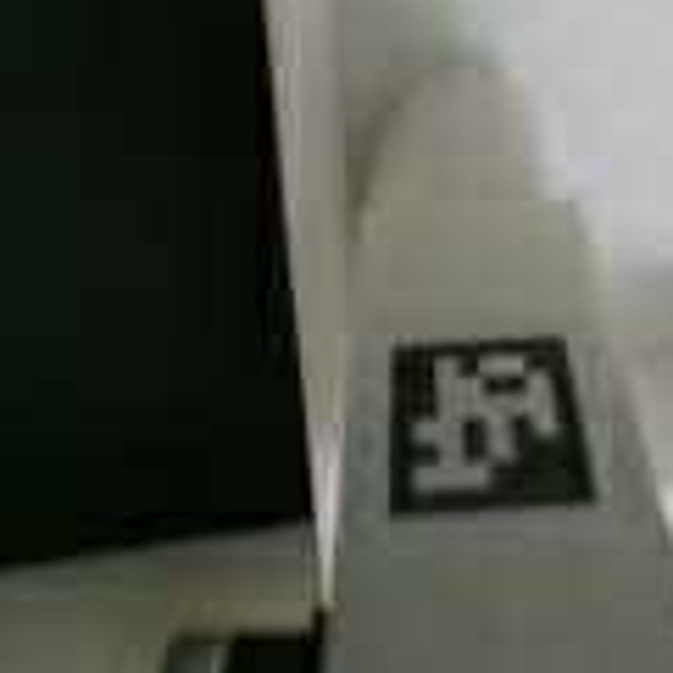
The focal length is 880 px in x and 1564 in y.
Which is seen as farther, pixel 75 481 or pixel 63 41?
pixel 75 481

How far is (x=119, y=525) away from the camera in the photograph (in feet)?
0.58

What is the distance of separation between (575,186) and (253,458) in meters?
0.07

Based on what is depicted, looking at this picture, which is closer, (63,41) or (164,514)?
(63,41)

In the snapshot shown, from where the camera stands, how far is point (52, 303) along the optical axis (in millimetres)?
165

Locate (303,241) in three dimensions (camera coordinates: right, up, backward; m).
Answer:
(-0.005, 0.008, -0.129)

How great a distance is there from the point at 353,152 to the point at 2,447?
0.07 m

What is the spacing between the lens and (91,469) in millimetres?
173

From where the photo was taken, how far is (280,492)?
0.17 meters

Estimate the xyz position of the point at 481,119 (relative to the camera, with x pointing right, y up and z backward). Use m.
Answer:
(0.023, 0.020, -0.139)

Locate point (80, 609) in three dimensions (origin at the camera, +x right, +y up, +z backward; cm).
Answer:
(-4.4, -2.7, -16.3)

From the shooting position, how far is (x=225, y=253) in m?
0.16

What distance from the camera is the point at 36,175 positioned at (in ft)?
0.52

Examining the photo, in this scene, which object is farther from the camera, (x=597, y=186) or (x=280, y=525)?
(x=280, y=525)

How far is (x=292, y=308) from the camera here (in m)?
0.16

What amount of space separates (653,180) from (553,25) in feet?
0.08

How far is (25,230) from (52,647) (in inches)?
1.60

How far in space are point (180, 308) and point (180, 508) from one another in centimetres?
2.4

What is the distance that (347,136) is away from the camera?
0.15m

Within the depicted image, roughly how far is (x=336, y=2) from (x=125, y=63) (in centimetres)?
3.6

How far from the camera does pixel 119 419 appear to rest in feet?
0.56
